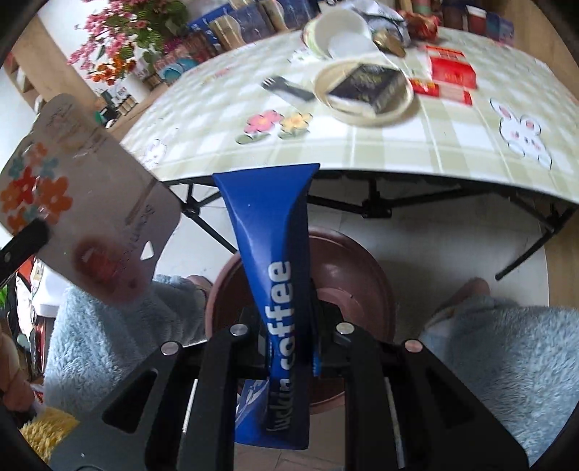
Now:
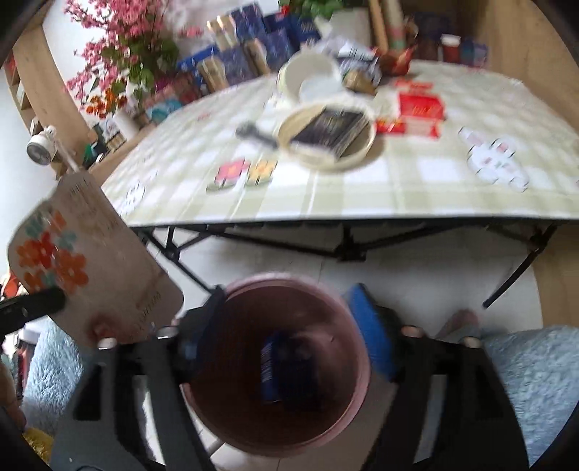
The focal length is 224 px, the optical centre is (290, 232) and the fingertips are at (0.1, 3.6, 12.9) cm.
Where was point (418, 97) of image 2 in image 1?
[449, 61]
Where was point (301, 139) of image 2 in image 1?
[338, 92]
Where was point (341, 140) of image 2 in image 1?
[379, 95]
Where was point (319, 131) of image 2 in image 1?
[357, 85]
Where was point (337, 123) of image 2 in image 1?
[376, 78]
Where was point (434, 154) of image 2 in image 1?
[468, 120]
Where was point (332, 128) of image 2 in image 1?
[370, 82]
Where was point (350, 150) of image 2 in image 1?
[388, 107]
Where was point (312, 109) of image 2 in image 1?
[347, 64]
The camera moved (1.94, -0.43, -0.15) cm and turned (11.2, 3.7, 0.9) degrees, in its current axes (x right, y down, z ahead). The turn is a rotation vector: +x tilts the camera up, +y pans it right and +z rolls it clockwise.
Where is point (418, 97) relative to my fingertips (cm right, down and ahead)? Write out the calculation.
Match in image 1: (449, 61)
Lens distortion: too large to triangulate
Depth by eye ~ 19.8 cm
Right of the camera ~ 15.3 cm
Down from the camera ~ -16.1 cm
From the fingertips = (right, down, depth) - fingertips = (15.3, -16.1, 19.8) - (0.1, 3.6, 12.9) = (15.2, -19.7, 6.9) cm
Would closing now pinch that exact spot? no
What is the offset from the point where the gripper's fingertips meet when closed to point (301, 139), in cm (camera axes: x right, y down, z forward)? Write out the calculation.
Match in image 1: (338, 92)
Lens distortion: too large to triangulate
Depth by eye ~ 18.6 cm
Right of the camera ~ 1.0 cm
Down from the camera ~ -8.2 cm
From the fingertips = (right, down, depth) - fingertips = (1.0, -8.2, 18.6) - (0.1, 3.6, 12.9) = (0.9, -11.8, 5.7) cm
Would closing now pinch that exact spot? no
